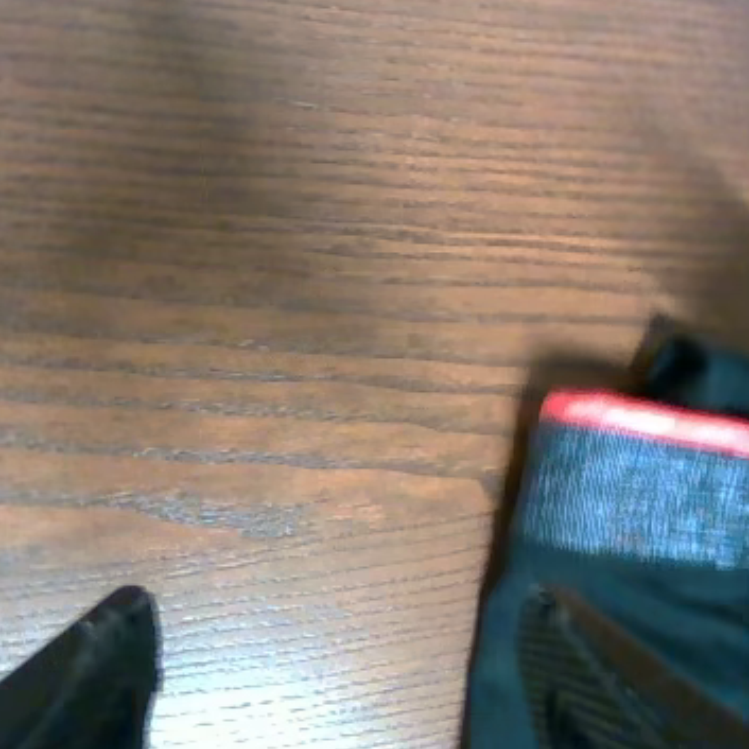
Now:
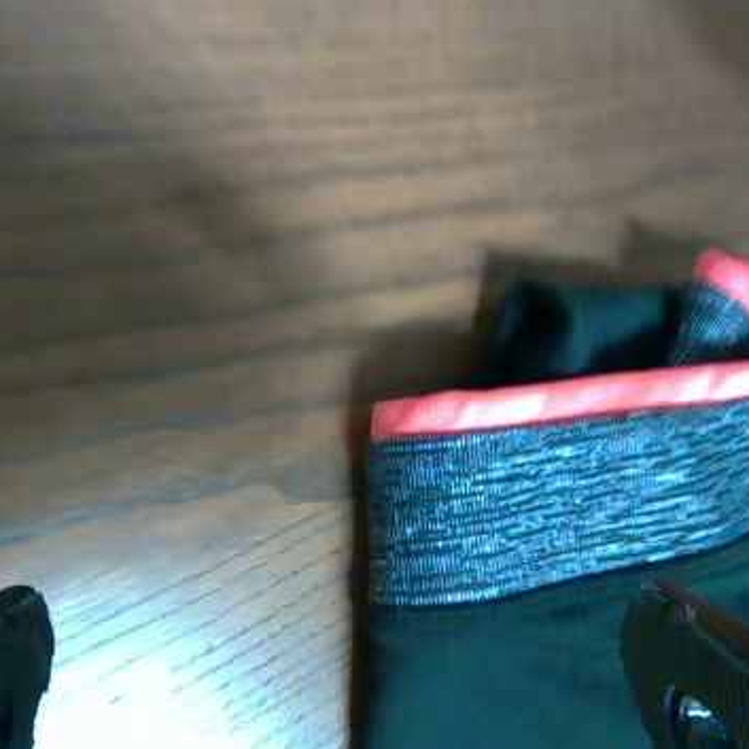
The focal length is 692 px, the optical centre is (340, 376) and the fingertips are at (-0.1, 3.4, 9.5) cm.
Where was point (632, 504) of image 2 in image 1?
[716, 519]
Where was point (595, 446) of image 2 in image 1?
[701, 468]
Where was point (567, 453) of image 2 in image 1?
[680, 466]
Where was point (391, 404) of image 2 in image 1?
[557, 392]
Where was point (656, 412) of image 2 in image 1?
out of view
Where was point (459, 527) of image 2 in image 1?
[584, 491]
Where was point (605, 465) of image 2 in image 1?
[705, 485]
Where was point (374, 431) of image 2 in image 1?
[539, 415]
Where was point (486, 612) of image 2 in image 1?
[587, 556]
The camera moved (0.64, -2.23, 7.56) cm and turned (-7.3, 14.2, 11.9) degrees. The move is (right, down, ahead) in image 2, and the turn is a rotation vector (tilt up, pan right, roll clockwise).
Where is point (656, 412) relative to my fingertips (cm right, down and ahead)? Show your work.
In image 1: out of view, so can't triangulate
Depth: about 16.4 cm
Right of the camera = (x - centre x) * depth / focal length = (656 - 340) * 16.4 / 692 = 7.5 cm
Down from the camera = (y - centre y) * depth / focal length = (412 - 376) * 16.4 / 692 = 0.9 cm
From the fingertips = (right, down, depth) - fingertips = (7.5, 0.9, 16.4) - (-0.1, 3.4, 9.5) = (7.6, -2.5, 6.9) cm
Would the fingertips close on that exact spot? no
